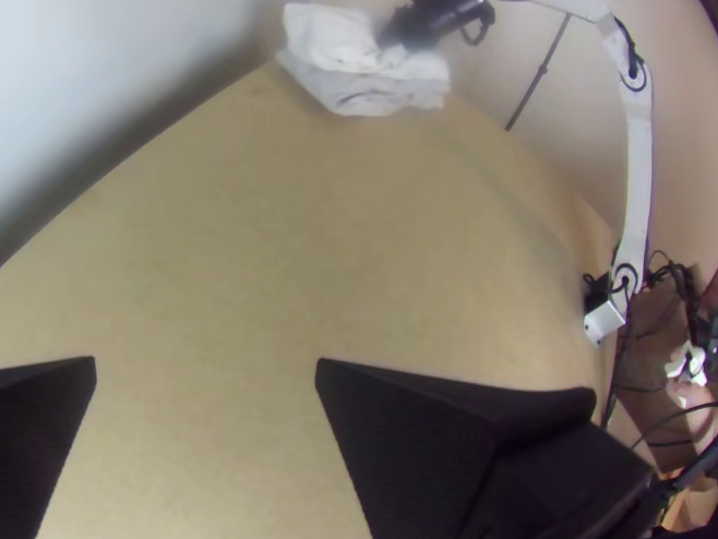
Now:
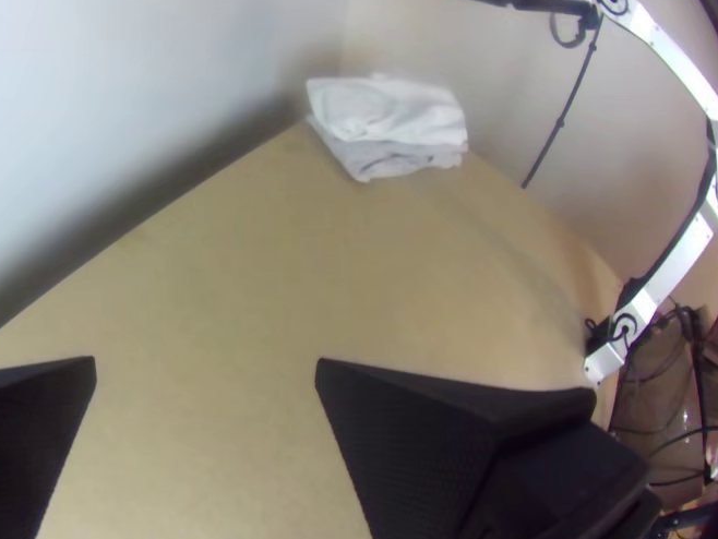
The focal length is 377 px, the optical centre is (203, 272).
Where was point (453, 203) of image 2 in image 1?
[440, 144]
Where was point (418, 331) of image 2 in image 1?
[410, 285]
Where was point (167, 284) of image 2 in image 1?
[129, 247]
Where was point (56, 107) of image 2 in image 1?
out of view
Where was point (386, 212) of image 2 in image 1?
[368, 154]
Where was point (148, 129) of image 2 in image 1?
[103, 79]
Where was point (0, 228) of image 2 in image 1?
out of view
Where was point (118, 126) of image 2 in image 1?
[69, 78]
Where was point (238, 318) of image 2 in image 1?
[209, 280]
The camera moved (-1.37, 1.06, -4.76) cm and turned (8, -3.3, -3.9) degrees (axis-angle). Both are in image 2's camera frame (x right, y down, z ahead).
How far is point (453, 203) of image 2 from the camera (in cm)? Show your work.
In image 1: (440, 144)
Lens distortion: too large to triangulate
Estimated depth ≈ 51.4 cm
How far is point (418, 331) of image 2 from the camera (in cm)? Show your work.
In image 1: (410, 285)
Lens distortion: too large to triangulate
Estimated depth ≈ 39.9 cm
